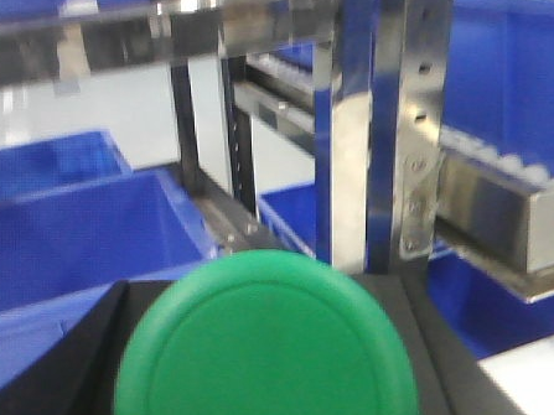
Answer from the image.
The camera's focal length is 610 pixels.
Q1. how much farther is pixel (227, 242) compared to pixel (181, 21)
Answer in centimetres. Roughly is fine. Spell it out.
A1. sixty-one centimetres

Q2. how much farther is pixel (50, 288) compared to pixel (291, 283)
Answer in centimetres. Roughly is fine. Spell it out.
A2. seventy-three centimetres

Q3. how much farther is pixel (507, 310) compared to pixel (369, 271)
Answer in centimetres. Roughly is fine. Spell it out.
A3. fifty-three centimetres

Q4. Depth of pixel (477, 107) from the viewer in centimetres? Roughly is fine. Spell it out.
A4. sixty-seven centimetres

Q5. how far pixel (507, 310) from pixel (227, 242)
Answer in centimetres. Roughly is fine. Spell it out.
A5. fifty-eight centimetres

